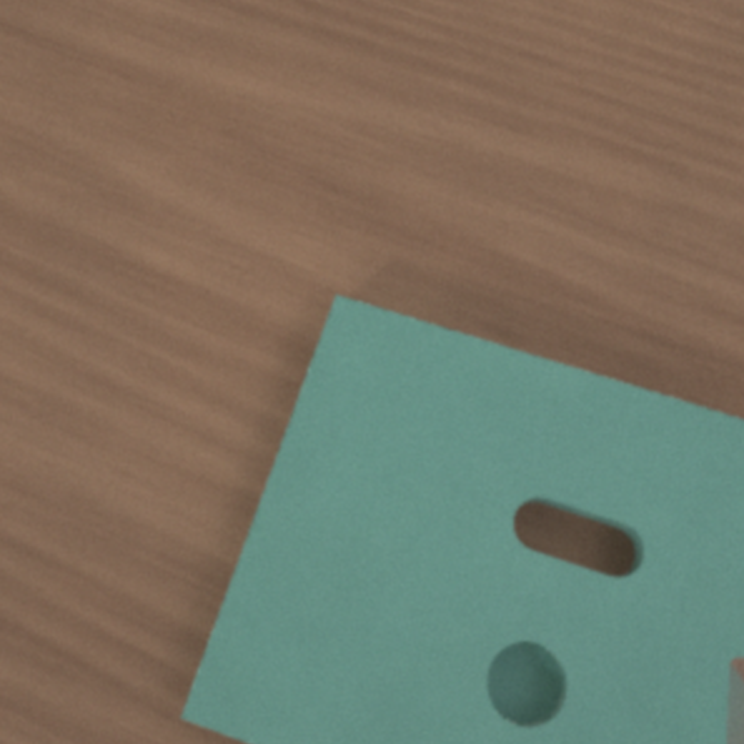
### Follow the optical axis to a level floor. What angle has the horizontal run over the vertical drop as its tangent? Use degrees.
14 degrees

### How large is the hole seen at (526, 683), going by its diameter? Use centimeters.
1.6 centimeters

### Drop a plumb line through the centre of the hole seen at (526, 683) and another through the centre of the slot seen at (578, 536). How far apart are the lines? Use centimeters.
3.1 centimeters

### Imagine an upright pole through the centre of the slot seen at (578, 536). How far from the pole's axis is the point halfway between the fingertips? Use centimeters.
5.7 centimeters

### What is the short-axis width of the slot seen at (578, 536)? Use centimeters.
1.1 centimeters

